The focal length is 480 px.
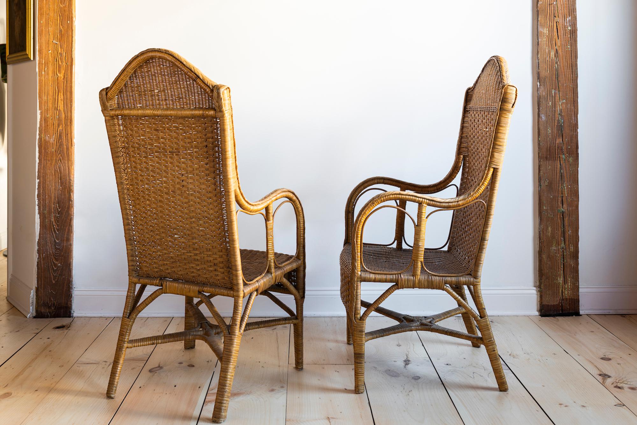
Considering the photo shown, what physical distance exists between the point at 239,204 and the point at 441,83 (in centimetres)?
133

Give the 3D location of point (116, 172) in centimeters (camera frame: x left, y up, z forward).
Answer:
(61, 12, 146)

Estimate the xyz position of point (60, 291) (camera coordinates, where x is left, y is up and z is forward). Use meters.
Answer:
(1.21, -0.37, 2.26)

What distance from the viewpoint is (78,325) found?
2180 mm

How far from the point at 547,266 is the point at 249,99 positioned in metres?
1.62

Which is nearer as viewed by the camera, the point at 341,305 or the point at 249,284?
the point at 249,284

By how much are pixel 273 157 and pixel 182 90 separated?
98cm

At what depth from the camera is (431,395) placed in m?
1.58

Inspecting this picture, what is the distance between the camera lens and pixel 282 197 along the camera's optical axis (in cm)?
165

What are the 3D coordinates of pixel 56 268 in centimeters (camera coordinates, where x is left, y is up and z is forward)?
(122, -26, 226)

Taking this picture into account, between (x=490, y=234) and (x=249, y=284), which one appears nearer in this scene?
(x=249, y=284)

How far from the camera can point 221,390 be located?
1415 mm

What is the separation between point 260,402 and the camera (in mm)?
1534

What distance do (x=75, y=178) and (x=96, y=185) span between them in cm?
10

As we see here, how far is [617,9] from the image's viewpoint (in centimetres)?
226

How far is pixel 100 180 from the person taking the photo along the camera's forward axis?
2.28 m

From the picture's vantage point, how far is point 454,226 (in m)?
1.93

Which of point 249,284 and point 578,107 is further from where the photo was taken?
point 578,107

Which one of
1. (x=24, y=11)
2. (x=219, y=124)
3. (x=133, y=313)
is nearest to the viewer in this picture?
(x=219, y=124)

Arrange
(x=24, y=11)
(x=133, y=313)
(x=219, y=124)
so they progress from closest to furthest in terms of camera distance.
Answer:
(x=219, y=124), (x=133, y=313), (x=24, y=11)

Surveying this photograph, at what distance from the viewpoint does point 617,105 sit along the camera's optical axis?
2291 millimetres

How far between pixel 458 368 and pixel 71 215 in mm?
1829

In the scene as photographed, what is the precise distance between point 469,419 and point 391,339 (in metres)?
0.65
